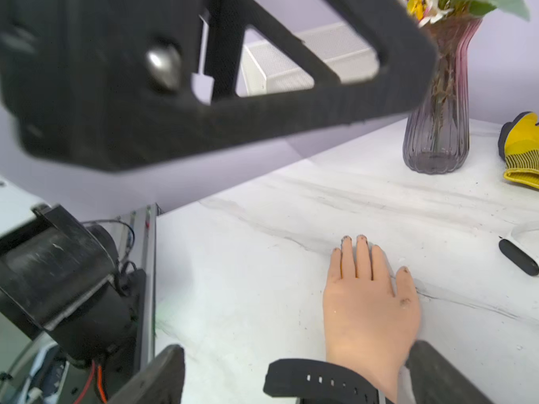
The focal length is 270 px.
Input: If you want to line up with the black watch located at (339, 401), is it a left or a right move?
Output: right
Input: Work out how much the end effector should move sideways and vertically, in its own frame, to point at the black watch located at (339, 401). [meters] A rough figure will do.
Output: right by 0.02 meters, down by 0.06 meters
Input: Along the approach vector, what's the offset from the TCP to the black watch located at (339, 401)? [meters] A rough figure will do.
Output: ~0.02 meters
